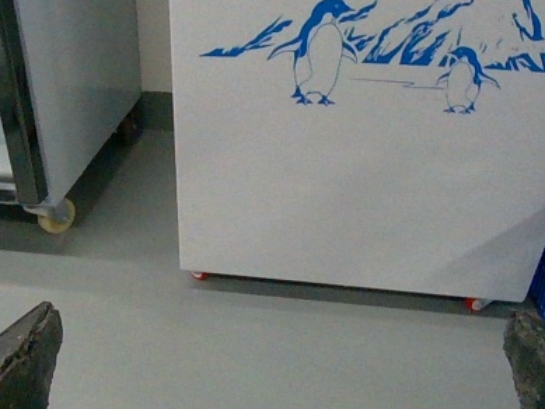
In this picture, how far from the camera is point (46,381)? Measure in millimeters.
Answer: 92 millimeters
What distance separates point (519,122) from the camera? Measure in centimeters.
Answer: 69 centimeters
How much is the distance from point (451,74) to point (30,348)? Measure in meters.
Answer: 0.66 meters
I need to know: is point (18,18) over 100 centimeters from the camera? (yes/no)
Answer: No
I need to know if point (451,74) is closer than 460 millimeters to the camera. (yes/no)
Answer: No
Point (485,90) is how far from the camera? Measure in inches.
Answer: 26 inches
